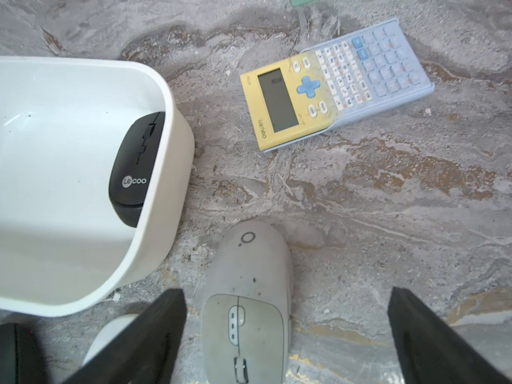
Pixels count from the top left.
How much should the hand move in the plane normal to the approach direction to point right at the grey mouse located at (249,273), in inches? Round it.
1 left / 2 down

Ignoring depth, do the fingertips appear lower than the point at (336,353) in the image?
no

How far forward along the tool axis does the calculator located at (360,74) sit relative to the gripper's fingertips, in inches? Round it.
7

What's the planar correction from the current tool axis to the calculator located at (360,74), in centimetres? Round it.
6 right / 5 up

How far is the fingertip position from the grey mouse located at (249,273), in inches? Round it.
3

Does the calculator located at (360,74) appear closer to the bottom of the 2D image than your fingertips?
no

